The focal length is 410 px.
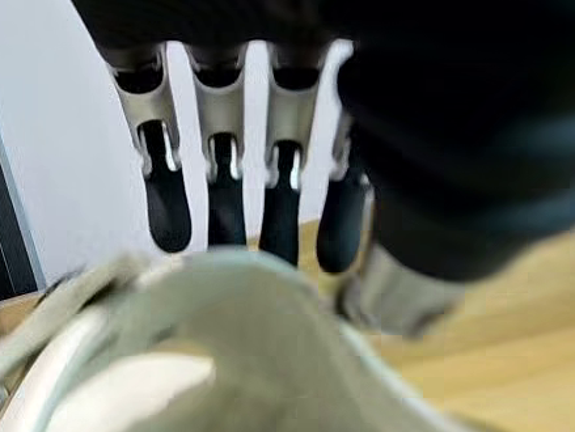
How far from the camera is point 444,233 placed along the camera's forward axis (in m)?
0.07

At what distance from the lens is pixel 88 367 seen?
11.3 centimetres

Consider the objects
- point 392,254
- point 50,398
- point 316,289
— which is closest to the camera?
point 392,254

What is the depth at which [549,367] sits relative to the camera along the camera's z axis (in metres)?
0.14

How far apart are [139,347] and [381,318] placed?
0.08 metres

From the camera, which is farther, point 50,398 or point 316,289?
point 316,289

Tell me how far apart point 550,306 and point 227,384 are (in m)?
0.11

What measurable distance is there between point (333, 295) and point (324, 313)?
11 millimetres

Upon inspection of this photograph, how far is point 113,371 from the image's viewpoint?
123 millimetres

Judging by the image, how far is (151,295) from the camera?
0.11m

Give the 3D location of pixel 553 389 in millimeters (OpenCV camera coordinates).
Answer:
(91, 60, 138)

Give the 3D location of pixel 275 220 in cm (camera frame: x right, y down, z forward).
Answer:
(-0.4, 0.2, 11.7)

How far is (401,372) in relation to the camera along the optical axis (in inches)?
5.67

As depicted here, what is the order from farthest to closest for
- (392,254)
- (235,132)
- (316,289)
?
(235,132) > (316,289) > (392,254)

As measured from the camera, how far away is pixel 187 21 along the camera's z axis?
63 millimetres

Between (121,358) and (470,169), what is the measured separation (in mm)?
110

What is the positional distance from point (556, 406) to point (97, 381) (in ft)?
0.49

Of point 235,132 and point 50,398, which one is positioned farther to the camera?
point 235,132

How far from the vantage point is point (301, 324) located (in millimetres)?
109

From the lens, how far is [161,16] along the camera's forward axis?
63 millimetres

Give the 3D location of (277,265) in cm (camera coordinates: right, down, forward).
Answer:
(-0.3, 1.3, 10.7)

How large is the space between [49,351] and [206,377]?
47 millimetres
